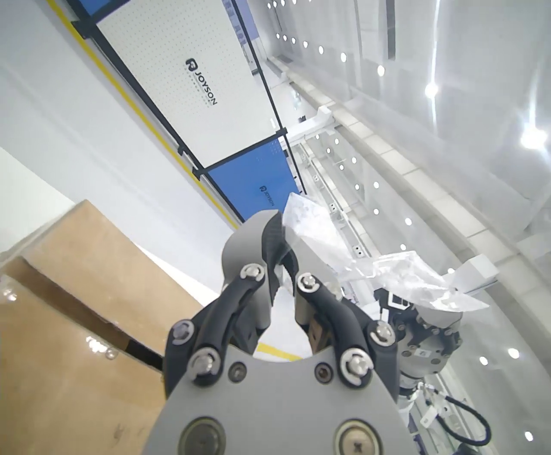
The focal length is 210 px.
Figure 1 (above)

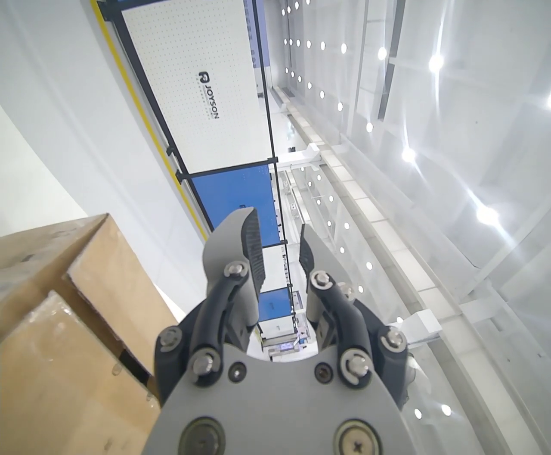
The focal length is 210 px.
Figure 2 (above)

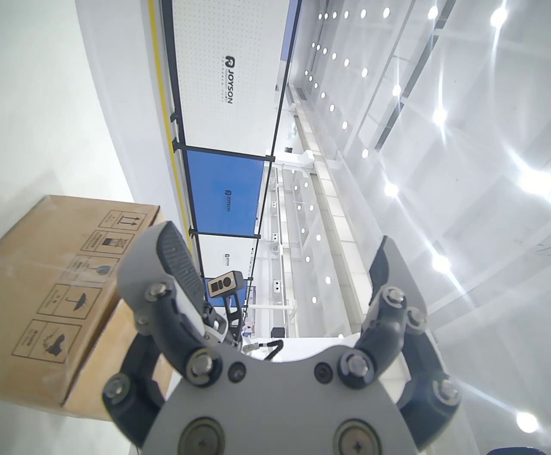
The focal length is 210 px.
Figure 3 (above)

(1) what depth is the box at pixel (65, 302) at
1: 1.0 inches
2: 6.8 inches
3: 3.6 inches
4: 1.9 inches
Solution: 2
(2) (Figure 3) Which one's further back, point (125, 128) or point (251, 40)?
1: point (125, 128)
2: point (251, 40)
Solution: 2
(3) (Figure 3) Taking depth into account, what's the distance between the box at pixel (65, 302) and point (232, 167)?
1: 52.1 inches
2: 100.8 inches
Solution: 2
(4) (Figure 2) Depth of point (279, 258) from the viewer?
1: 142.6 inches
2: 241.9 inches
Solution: 1
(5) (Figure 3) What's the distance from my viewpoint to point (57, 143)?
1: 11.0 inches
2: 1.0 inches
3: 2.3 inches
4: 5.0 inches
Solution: 1
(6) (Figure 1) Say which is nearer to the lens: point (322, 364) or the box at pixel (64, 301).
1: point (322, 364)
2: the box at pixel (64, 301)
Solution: 1
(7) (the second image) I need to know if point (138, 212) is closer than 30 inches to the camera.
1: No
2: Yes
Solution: 1
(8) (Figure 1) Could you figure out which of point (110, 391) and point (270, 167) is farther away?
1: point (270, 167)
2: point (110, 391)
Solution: 1
